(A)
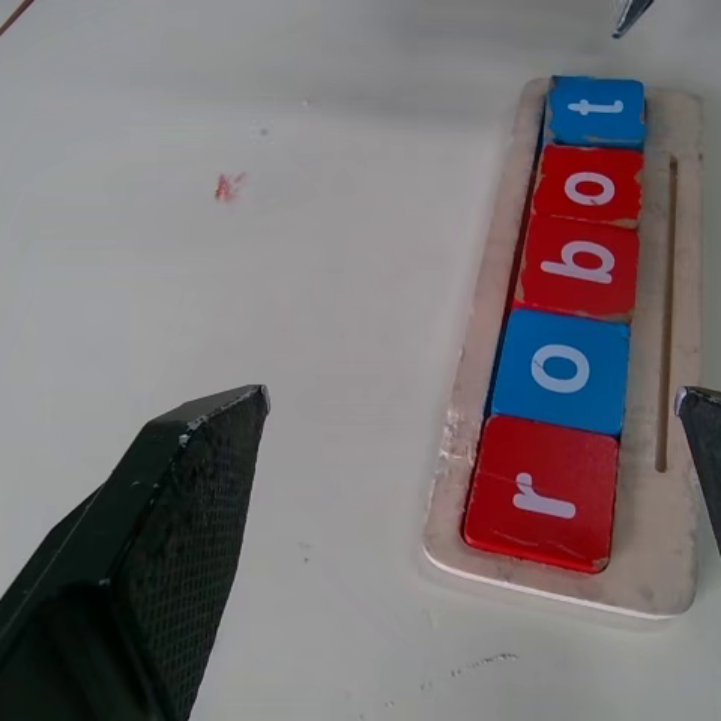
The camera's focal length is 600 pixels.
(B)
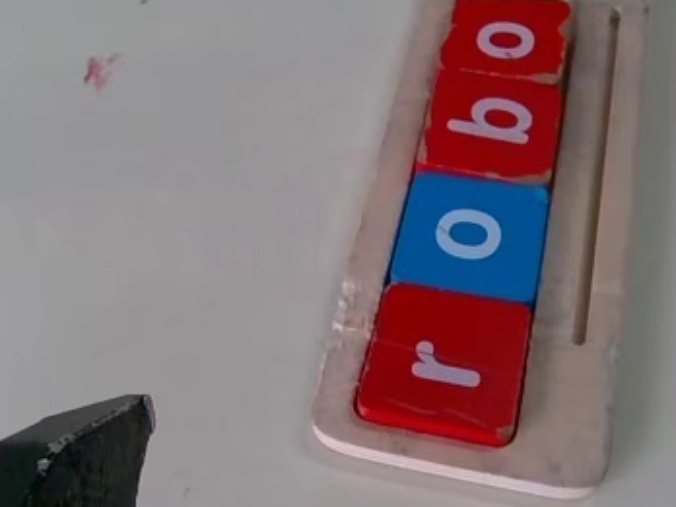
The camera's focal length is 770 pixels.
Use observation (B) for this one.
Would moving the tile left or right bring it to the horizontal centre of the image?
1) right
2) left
2)
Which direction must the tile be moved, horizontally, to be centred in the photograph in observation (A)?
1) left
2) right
1)
